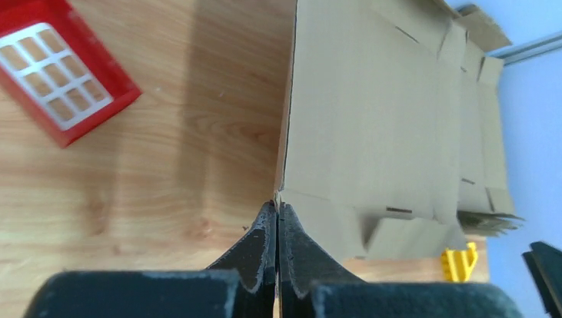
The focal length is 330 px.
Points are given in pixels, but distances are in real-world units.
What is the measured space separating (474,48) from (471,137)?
0.727 ft

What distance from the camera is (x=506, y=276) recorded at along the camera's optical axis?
28.33 inches

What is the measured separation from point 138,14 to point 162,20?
22 millimetres

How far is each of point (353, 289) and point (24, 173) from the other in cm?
26.4

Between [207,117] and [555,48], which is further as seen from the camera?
[555,48]

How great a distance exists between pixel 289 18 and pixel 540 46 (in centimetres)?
67.0

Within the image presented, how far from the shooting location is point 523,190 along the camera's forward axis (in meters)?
0.733

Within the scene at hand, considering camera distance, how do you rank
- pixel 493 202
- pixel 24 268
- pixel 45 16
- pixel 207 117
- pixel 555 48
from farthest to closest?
pixel 555 48
pixel 493 202
pixel 207 117
pixel 45 16
pixel 24 268

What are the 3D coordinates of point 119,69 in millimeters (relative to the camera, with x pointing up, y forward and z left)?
(66, 246, 119)

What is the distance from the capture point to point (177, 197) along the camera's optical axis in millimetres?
291

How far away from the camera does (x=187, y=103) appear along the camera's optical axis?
1.026 feet

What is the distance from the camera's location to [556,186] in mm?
691

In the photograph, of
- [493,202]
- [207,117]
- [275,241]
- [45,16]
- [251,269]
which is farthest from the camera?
[493,202]

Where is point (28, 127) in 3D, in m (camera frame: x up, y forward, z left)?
(0.022, 0.230, 0.176)

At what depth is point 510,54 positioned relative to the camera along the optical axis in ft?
2.615

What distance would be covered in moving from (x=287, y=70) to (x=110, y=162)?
22.9cm

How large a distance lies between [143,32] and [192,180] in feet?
0.451

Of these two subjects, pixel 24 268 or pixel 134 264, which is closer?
pixel 24 268

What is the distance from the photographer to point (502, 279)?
2.371ft

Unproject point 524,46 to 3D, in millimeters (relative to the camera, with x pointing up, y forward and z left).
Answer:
(261, 770, -564)

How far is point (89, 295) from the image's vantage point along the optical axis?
32 mm

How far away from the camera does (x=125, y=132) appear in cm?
27.2

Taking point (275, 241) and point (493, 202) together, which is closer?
point (275, 241)
